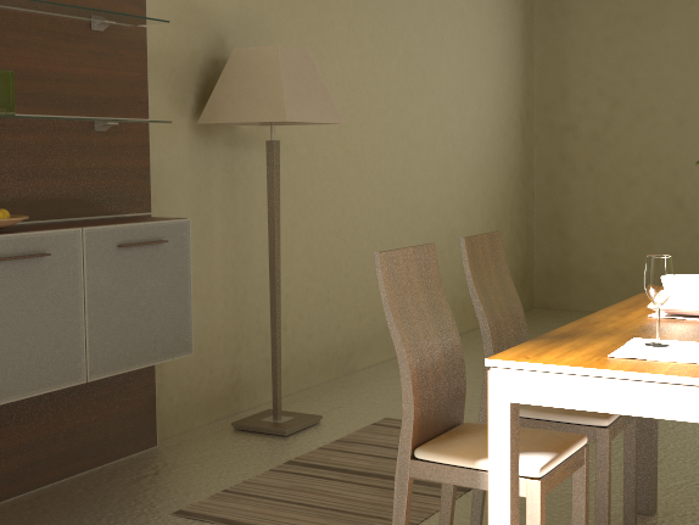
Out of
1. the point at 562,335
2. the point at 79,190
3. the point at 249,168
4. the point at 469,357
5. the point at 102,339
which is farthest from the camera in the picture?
the point at 469,357

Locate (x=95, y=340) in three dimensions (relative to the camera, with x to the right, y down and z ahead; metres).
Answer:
(-0.93, 0.29, 4.02)

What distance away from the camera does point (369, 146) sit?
6485mm

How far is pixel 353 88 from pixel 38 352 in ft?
10.0

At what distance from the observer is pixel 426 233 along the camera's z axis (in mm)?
7198

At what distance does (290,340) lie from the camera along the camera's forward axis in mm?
5831

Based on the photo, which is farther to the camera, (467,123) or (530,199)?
(530,199)

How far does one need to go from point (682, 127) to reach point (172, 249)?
516cm

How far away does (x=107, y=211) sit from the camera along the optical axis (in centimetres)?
453

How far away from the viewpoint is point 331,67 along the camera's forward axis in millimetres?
6081

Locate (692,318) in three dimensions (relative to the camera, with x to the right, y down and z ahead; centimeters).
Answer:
(103, 17, 320)

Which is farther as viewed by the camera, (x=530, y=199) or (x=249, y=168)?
(x=530, y=199)

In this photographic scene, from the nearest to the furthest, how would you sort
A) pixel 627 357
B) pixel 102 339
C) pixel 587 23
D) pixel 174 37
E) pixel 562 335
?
pixel 627 357
pixel 562 335
pixel 102 339
pixel 174 37
pixel 587 23

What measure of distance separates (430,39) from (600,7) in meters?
2.05

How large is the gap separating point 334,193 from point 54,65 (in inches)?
87.5

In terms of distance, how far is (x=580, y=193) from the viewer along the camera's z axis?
8696 millimetres

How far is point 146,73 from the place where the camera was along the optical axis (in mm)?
4701

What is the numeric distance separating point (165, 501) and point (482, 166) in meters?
4.50

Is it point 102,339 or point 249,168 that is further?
point 249,168

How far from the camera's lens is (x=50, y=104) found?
4239 mm

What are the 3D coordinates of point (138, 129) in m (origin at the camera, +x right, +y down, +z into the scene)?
(-0.91, -0.57, 4.67)

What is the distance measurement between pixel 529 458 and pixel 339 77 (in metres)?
3.67

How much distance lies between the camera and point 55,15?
4.18 metres
